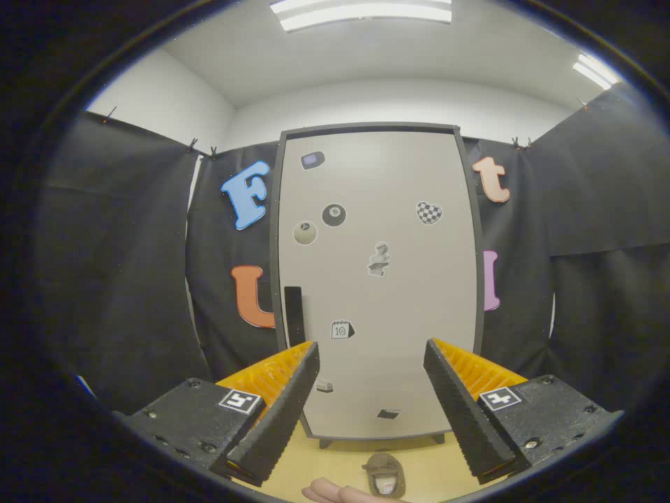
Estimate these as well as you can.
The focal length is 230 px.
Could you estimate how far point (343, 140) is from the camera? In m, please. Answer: 0.418
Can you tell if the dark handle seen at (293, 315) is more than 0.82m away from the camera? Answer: No.
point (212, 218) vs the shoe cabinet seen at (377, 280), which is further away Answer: point (212, 218)
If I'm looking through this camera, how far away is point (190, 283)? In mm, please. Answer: 963
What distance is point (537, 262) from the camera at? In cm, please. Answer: 81.4
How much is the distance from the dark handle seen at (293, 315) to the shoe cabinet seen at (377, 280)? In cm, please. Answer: 15.7
